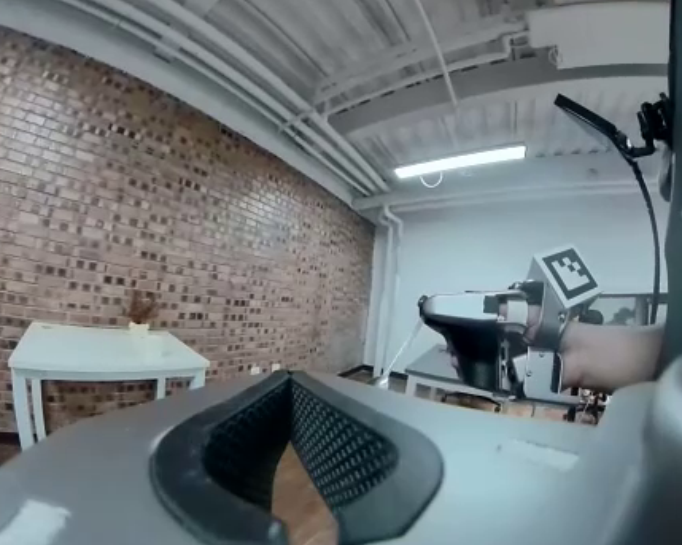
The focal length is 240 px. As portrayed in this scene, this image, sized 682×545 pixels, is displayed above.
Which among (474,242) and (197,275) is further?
(474,242)

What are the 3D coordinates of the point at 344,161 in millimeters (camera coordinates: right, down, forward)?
(65, -1168, 2408)

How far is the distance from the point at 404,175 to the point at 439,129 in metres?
0.787

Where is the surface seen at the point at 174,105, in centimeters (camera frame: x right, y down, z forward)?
(-110.5, -118.5, 118.2)

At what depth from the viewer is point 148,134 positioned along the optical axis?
106.4 cm

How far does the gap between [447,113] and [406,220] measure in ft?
5.872

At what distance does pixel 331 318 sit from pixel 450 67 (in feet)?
8.785

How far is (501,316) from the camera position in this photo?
226 mm

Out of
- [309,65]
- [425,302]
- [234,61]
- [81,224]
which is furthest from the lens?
[309,65]

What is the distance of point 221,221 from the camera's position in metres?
1.597

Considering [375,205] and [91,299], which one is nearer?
[91,299]

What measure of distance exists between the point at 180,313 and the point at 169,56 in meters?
1.882

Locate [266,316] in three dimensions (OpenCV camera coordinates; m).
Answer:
(-0.640, 0.397, 2.002)

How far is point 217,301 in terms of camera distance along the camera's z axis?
1.580 meters

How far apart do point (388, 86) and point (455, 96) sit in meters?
0.503

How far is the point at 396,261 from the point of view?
344.7 centimetres

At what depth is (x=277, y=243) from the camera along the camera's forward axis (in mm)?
2104

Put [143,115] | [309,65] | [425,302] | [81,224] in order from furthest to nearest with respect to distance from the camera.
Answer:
1. [309,65]
2. [143,115]
3. [81,224]
4. [425,302]

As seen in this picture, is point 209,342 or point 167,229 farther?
point 209,342

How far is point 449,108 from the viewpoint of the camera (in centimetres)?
178.1

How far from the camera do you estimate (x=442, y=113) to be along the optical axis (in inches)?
72.91

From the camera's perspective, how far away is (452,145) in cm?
267.3

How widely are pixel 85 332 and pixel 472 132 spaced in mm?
3710
